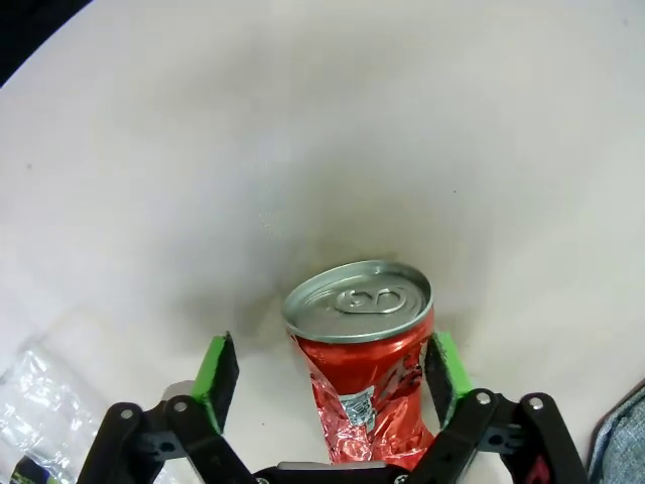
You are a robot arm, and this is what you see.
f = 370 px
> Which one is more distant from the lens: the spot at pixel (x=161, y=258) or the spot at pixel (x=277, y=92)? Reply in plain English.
Between the spot at pixel (x=161, y=258) and the spot at pixel (x=277, y=92), the one lying at greater depth is the spot at pixel (x=161, y=258).
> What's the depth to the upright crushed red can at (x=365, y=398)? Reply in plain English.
Measured from the camera, the upright crushed red can at (x=365, y=398) is 11.3 cm away.
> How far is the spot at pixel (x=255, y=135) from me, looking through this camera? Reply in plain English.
From the viewpoint of this photo, the spot at pixel (x=255, y=135) is 12.9 cm away.
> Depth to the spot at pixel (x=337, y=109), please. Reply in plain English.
The photo places the spot at pixel (x=337, y=109) at a depth of 12.6 cm.
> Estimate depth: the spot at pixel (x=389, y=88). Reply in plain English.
The photo places the spot at pixel (x=389, y=88) at a depth of 12.3 cm.
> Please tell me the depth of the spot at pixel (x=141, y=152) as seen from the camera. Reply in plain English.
From where the picture was taken, the spot at pixel (x=141, y=152) is about 13.1 cm away.
